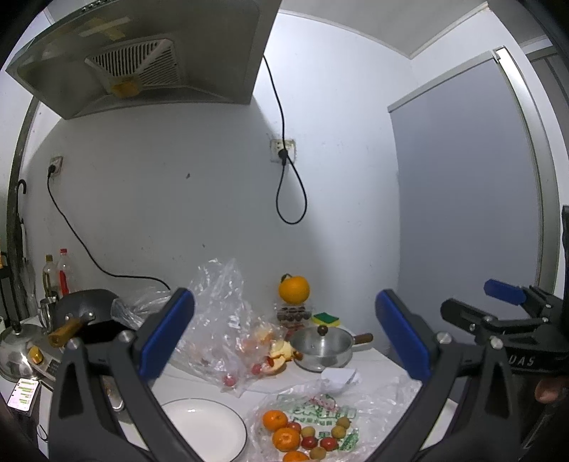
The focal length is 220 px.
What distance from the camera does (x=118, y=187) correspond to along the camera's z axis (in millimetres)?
605

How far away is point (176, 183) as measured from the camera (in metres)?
0.67

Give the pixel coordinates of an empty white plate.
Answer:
[202, 430]

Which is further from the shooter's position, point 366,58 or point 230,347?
point 366,58

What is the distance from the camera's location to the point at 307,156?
2.574 ft

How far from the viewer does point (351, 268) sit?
829 mm

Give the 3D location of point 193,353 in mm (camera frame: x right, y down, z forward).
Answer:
(-206, 288, 412)

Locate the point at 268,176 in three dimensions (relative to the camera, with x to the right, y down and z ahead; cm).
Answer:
(-5.2, -18.3, 74.6)

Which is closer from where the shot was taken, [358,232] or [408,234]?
[408,234]

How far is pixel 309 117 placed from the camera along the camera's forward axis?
0.79 metres

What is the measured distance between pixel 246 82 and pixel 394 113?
1.708 feet

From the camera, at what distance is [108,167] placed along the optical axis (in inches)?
23.24

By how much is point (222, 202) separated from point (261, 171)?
6.85 inches

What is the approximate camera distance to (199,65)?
0.51 meters

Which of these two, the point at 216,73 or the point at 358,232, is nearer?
the point at 216,73

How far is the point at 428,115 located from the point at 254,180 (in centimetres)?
61.8

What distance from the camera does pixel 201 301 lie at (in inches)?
16.05

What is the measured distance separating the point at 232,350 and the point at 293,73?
1023mm
